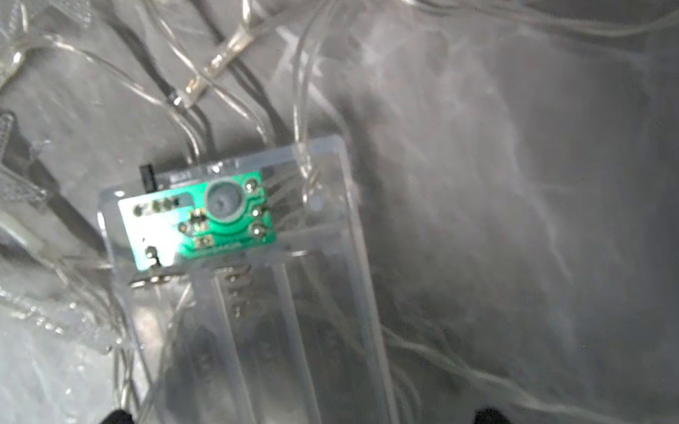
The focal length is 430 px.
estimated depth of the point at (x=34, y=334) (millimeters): 99
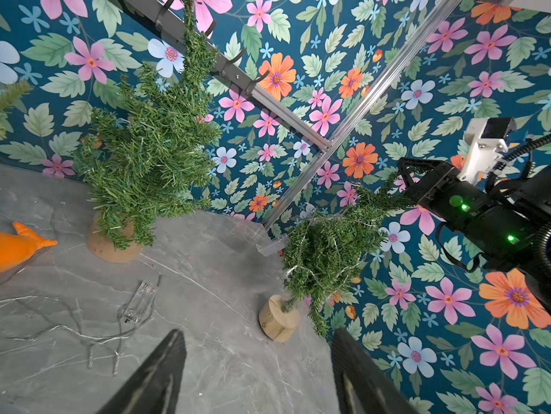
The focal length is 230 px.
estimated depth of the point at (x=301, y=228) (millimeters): 465
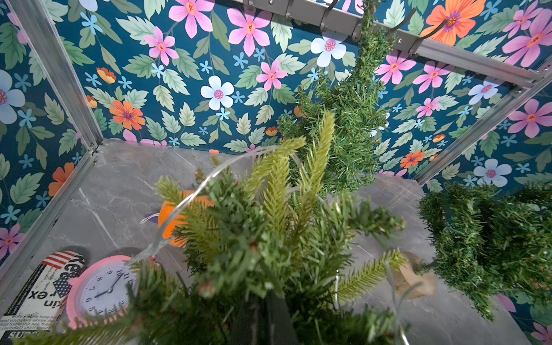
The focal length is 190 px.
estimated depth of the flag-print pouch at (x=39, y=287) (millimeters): 302
